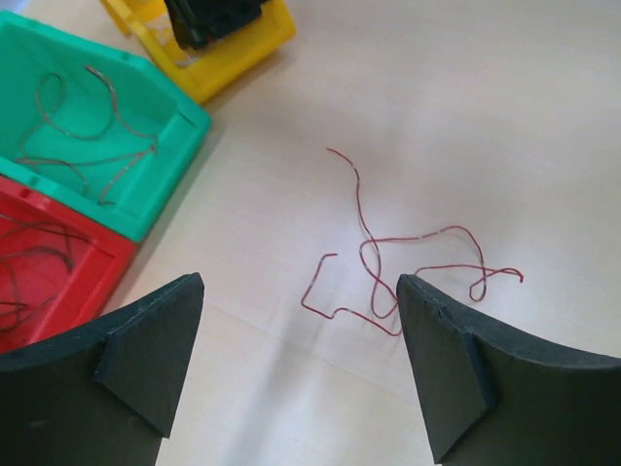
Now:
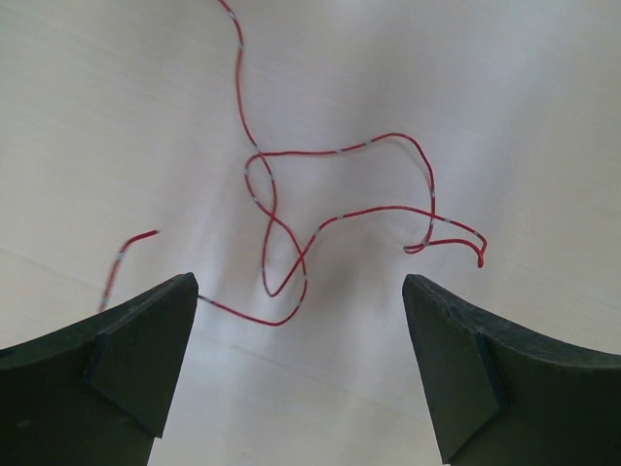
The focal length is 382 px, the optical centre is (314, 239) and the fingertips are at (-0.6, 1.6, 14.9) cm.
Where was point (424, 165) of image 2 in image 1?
[475, 245]
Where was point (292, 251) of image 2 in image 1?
[391, 302]
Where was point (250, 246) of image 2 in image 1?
[363, 299]
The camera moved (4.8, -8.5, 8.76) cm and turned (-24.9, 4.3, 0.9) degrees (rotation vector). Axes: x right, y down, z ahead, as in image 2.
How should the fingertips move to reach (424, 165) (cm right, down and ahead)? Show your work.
In image 1: (475, 245)
Lens distortion: small
With the camera's turn undone = (475, 245) rotated by (24.9, -4.3, -0.9) degrees = (454, 69)
Disparity in y = 69 - 165 = -96 px
Pixels from centre = 69 - 239 = -170 px
Depth = (focal length × move down - pixels from centre × move ahead) / disparity = (382 × (-8.5) - (-170) × 8.76) / (-96) = (-3247 - (-1489.2)) / (-96) = -1757.8 / (-96) = 18.3 cm
Right of the camera = (x - centre x) × depth / focal length = (424 - 314) × 18.3 / 382 = 5.3 cm
Down from the camera = (y - centre y) × depth / focal length = (165 - 239) × 18.3 / 382 = -3.5 cm
Offset = (right, down, depth) - fingertips = (5.3, -3.5, 18.3) - (-0.6, 1.6, 14.9) = (5.9, -5.1, 3.4) cm
Is that point where the fingertips would close? no
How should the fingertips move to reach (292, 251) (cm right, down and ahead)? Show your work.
In image 1: (391, 302)
Lens distortion: small
With the camera's turn undone = (391, 302) rotated by (24.9, -4.3, -0.9) degrees = (362, 132)
Disparity in y = 132 - 251 = -119 px
Pixels from centre = 132 - 239 = -107 px
Depth = (focal length × move down - pixels from centre × move ahead) / disparity = (382 × (-8.5) - (-107) × 8.76) / (-119) = (-3247 - (-937.32)) / (-119) = -2309.68 / (-119) = 19.4 cm
Right of the camera = (x - centre x) × depth / focal length = (292 - 314) × 19.4 / 382 = -1.1 cm
Down from the camera = (y - centre y) × depth / focal length = (251 - 239) × 19.4 / 382 = 0.6 cm
Offset = (right, down, depth) - fingertips = (-1.1, 0.6, 19.4) - (-0.6, 1.6, 14.9) = (-0.5, -1.0, 4.5) cm
Is that point where the fingertips would close? no
